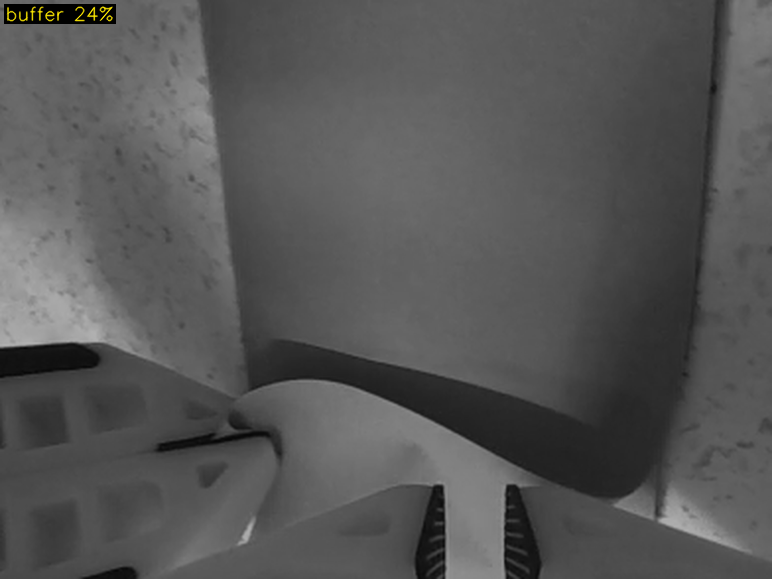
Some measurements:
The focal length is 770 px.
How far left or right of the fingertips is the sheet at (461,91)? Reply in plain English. Best guess: 2 millimeters to the left.
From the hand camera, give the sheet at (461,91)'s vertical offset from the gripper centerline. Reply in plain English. A correction of 43 millimeters up.
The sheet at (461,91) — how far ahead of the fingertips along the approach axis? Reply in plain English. Around 37 millimeters forward.
